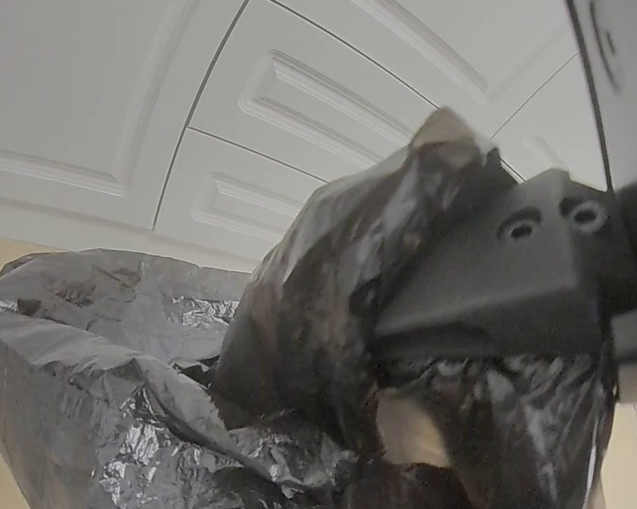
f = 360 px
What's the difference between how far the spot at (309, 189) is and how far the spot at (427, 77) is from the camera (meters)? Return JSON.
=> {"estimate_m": 0.104}
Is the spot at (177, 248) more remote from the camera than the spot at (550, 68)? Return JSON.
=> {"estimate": true}
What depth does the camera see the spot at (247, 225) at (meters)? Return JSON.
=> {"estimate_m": 0.614}
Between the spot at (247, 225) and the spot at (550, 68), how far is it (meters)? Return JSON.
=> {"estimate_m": 0.536}
